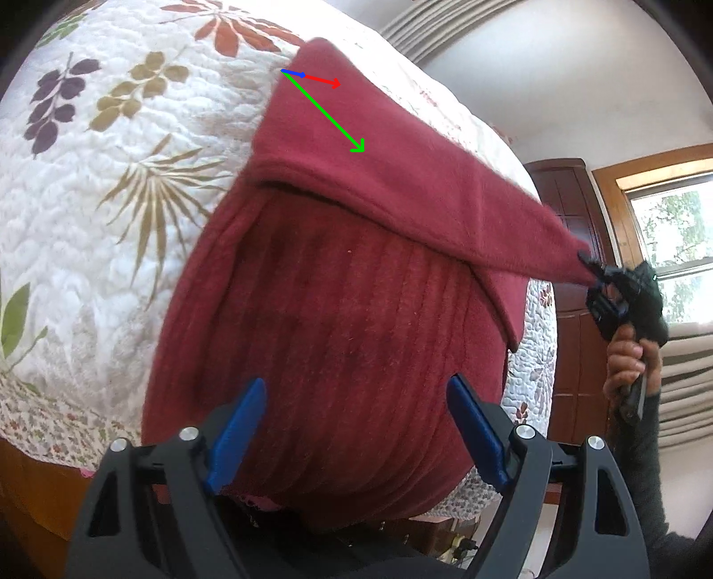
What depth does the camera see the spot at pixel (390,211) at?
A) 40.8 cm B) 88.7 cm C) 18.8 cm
C) 18.8 cm

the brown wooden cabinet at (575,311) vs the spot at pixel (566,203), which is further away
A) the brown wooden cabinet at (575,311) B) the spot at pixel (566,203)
B) the spot at pixel (566,203)

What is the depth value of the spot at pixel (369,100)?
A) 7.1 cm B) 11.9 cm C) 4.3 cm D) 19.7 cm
D) 19.7 cm

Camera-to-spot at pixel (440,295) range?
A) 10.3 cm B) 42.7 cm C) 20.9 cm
C) 20.9 cm

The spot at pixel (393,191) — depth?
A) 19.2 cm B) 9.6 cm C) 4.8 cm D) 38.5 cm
A) 19.2 cm

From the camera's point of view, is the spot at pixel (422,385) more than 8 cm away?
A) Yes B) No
A) Yes

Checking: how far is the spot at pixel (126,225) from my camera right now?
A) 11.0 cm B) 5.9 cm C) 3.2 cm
A) 11.0 cm

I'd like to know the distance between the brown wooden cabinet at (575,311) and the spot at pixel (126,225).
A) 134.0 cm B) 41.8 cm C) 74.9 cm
A) 134.0 cm

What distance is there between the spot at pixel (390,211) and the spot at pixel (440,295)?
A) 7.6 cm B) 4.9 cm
A) 7.6 cm

